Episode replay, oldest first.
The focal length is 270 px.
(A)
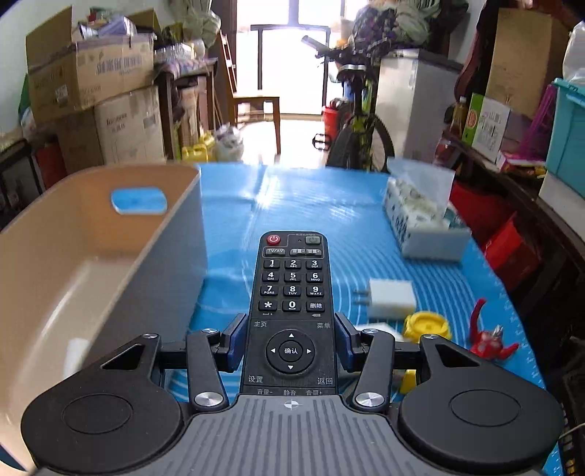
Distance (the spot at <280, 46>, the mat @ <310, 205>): 2.9 m
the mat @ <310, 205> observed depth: 0.4 m
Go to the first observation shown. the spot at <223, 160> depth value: 1.7 m
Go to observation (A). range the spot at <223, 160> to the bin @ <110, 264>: 1.5 m
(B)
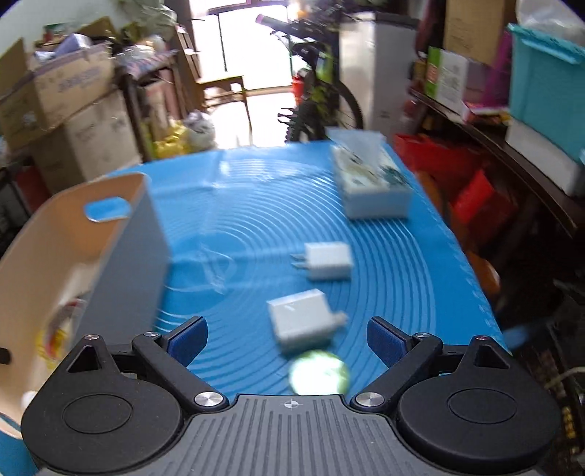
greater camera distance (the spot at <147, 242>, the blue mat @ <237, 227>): the blue mat @ <237, 227>
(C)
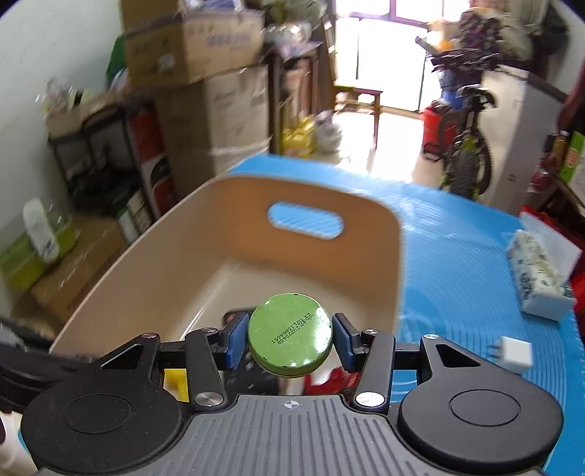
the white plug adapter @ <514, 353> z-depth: 0.2 m
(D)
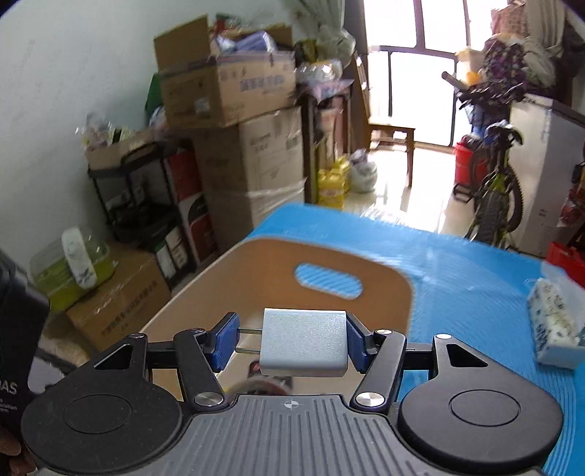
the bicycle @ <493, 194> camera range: 0.6 m
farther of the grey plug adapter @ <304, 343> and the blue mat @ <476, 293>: the blue mat
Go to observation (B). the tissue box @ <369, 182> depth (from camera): 0.3 m
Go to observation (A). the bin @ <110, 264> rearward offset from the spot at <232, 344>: 0.2 m
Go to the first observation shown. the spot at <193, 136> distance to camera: 1.4 m
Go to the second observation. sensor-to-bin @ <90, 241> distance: 0.3 m
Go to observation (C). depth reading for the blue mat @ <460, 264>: 0.3 m
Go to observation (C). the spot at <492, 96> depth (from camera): 0.5 m
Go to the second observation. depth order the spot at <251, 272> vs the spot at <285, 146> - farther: the spot at <285, 146>
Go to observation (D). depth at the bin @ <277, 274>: 0.3 m
